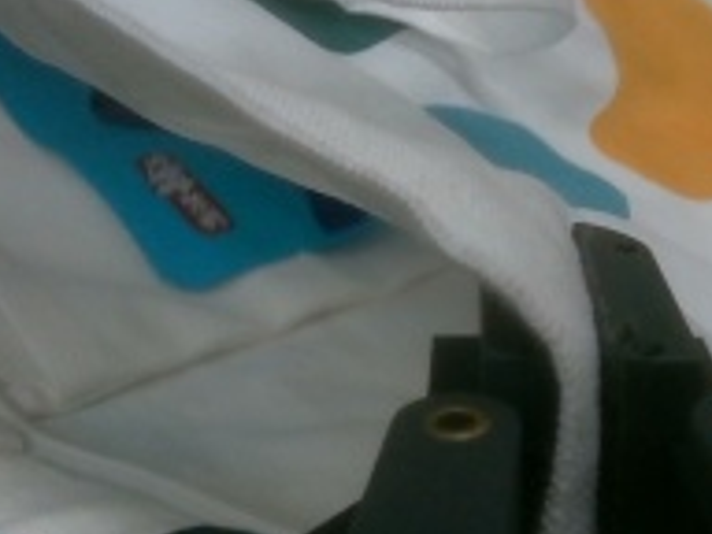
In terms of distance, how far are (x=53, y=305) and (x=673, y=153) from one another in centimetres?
21.9

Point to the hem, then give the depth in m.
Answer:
(558, 346), 0.084 m

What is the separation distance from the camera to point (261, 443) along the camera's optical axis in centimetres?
23.0

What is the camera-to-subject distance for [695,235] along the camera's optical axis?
0.27 metres

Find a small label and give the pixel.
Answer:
[183,187]

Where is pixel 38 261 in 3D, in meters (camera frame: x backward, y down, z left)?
(-0.268, -0.002, 0.097)

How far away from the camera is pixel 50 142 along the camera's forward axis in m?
0.30

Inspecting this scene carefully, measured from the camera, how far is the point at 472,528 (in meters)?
0.06

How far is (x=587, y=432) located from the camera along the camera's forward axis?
8.3 cm

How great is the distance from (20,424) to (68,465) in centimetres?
2.0

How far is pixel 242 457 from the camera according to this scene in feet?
0.75

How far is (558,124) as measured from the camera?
29.8 centimetres

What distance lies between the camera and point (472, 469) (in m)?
0.07

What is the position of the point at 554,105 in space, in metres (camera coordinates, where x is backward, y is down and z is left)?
(-0.304, -0.063, -0.077)
